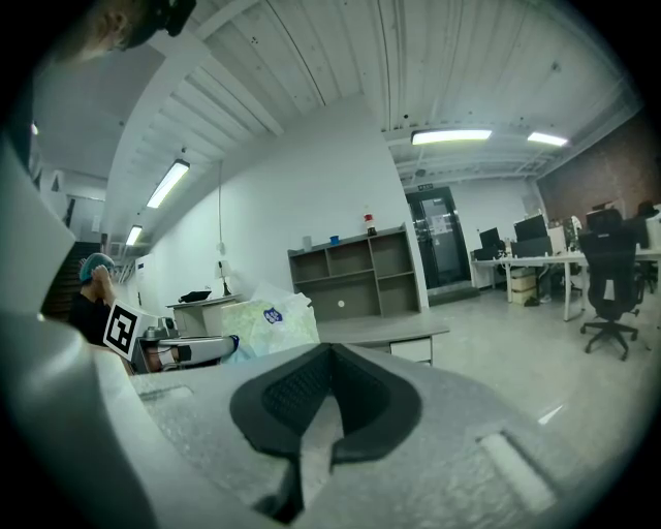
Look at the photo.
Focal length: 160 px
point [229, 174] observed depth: 162 centimetres
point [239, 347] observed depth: 18 centimetres
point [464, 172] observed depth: 274 centimetres
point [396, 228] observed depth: 107 centimetres
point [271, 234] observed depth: 139 centimetres
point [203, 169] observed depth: 173 centimetres
